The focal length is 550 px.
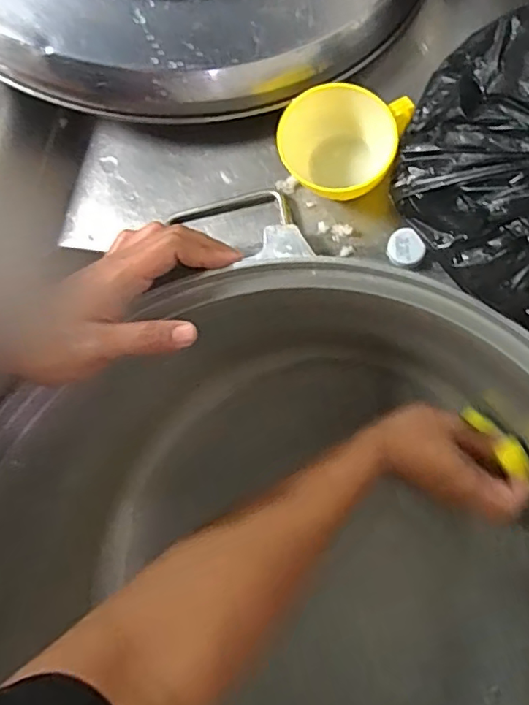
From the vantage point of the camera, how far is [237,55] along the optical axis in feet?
1.307

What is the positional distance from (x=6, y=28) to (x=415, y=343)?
0.407 meters

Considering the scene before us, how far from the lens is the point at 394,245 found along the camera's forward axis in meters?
0.419

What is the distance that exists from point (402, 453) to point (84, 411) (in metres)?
0.268

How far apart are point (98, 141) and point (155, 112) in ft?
0.273

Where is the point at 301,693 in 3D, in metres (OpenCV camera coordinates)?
(0.046, 0.322, 0.610)

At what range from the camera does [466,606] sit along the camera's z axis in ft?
1.877

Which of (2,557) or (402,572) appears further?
(402,572)

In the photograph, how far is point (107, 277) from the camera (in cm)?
40.2

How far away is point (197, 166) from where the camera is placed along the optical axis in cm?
47.1

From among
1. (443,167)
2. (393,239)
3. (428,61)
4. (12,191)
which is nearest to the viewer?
(443,167)

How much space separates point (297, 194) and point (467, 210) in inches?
5.82

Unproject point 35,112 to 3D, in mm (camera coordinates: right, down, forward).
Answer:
(-188, -206, 480)

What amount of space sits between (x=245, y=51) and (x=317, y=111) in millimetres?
70

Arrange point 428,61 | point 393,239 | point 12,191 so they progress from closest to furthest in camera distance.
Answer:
point 393,239, point 428,61, point 12,191

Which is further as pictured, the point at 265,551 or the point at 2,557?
the point at 2,557

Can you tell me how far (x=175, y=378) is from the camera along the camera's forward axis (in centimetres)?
55.9

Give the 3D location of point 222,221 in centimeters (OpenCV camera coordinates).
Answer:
(-3.2, -11.2, 46.3)

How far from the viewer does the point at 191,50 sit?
15.80 inches

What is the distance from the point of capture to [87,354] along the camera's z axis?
0.387m

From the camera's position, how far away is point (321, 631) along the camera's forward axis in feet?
2.050

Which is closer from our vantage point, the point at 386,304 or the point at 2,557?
the point at 386,304

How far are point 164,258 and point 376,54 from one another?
25.5cm
